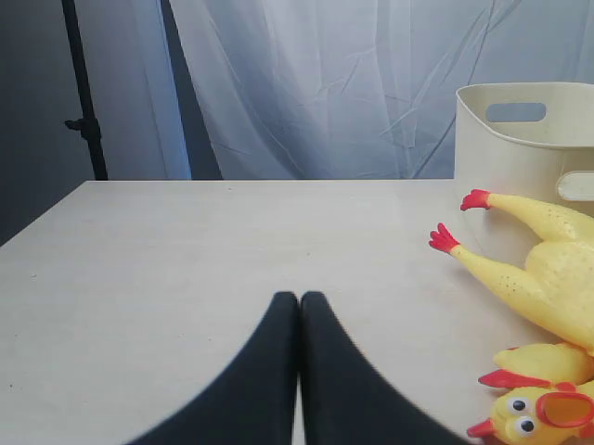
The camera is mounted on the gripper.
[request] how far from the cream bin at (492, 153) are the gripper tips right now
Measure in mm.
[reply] roughly 372 millimetres
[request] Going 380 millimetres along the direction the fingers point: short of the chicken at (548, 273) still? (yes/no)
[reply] no
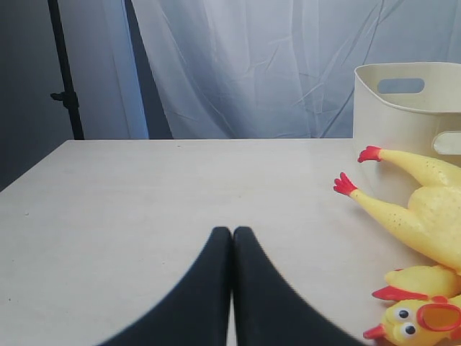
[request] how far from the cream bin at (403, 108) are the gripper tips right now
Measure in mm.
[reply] roughly 344 millimetres
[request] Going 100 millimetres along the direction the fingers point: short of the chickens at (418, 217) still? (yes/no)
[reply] yes
